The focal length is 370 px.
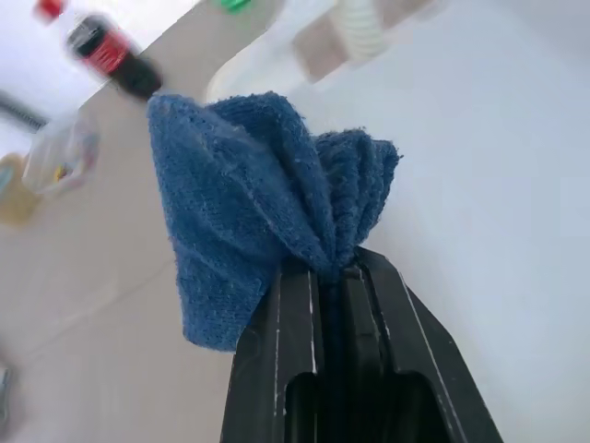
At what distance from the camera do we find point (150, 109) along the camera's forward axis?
104 mm

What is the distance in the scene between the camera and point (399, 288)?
2.80 inches

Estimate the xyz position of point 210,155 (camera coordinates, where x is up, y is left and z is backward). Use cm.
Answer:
(1.6, 2.0, -8.9)

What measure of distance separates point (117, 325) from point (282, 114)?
15.18 inches

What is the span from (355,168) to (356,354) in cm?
4.4

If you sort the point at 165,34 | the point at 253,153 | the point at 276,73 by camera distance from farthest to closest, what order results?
the point at 165,34
the point at 276,73
the point at 253,153

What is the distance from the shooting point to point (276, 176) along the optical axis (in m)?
0.082

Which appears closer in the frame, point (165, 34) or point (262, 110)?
point (262, 110)

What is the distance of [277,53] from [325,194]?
0.269m

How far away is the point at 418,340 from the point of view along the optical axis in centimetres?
6.2

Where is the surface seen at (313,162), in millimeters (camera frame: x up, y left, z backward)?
(13, -5, -82)

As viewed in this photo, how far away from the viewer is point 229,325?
0.108 metres

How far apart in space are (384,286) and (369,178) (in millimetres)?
29

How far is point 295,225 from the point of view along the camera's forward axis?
0.080 meters

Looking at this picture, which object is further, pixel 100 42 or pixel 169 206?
pixel 100 42

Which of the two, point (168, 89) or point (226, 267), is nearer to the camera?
point (226, 267)

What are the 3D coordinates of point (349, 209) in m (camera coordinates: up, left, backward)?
(0.003, -0.013, -0.083)

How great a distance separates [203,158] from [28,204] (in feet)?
1.959

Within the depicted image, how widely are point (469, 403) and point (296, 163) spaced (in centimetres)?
5.6

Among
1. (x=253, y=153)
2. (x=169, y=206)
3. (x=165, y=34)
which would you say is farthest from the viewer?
(x=165, y=34)

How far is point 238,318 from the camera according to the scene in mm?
107

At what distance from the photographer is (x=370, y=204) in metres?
0.089

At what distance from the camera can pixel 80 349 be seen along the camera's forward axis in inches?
16.08
